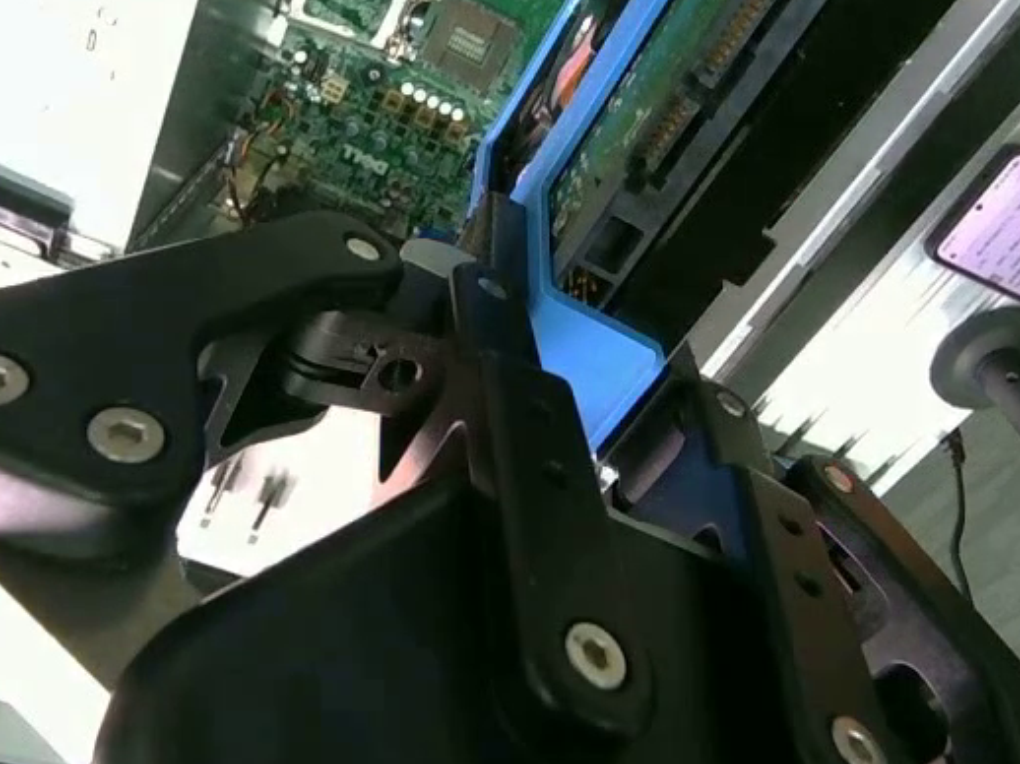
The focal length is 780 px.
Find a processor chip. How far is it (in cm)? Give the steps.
Pixel: (467, 46)
Opposite edges: (433, 23), (504, 62)
Apparent span = √((504 − 433)² + (62 − 23)²) = 81 px
Real span ≈ 4.1 cm
Distance from the camera = focal length × real span / apparent span = 780 × 4.1 / 81 = 39.5 cm
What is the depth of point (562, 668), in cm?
6.2
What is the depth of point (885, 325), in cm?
51.3
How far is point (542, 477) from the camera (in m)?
0.081
